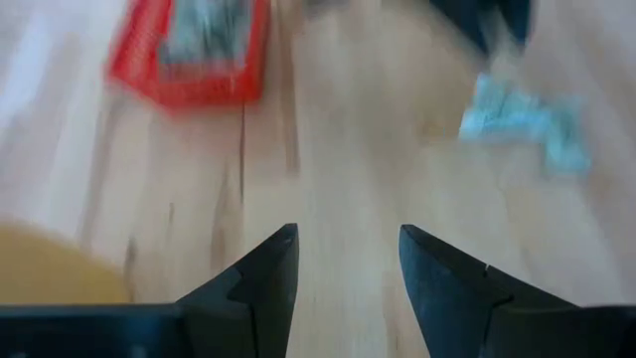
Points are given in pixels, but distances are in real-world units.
Query: What is the Euclidean distance between the spot at [510, 263] and the spot at [31, 241]? Tell me briefly.
Result: 25.2 centimetres or so.
Query: The bin at [194, 50] is how far from the camera? Tell me briefly.
Result: 25.2 centimetres.
Query: What's the z-distance of the spot at [69, 58] from the camera? Tell me briefly.
Result: About 33.2 centimetres from the camera.
Query: Please tell me the depth of the spot at [510, 263] as seen from the camera. Tell me briefly.
Result: About 18.9 centimetres from the camera.
Query: The spot at [604, 47] — depth? Tell me briefly.
Result: About 24.0 centimetres from the camera.
Query: closest to cam between the spot at [270, 320] and the spot at [31, 241]? Answer in a sentence.
Result: The closer one is the spot at [270, 320].
Query: Guess how far the spot at [190, 110] is from the lens. Tell me briefly.
Result: 27.4 centimetres.
Query: Any idea how far the spot at [332, 82] is from the bin at [194, 50]? Tell me briefly.
Result: Around 11.2 centimetres, point to point.
